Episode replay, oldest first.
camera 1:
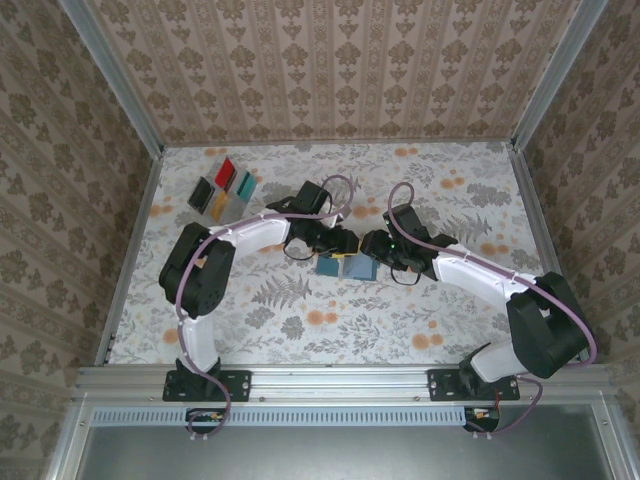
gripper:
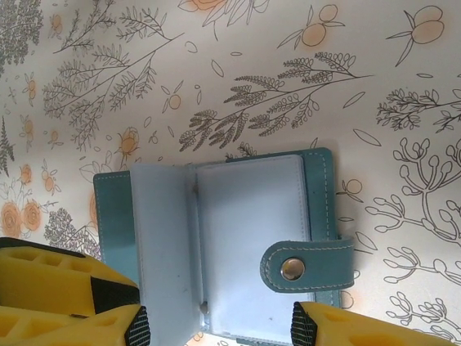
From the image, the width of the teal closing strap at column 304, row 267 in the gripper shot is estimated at 2.1 cm.
